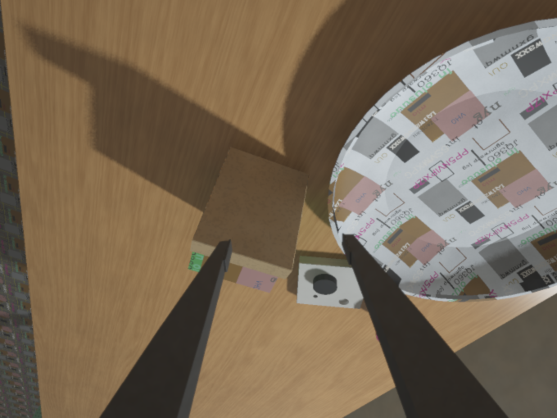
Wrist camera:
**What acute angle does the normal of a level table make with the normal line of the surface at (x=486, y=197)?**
0 deg

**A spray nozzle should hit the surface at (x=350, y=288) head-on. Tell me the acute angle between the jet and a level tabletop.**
90 deg

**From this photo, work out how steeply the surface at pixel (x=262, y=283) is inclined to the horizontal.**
0 deg

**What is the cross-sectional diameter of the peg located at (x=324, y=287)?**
1 in

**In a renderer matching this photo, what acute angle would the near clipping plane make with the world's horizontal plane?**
41 deg

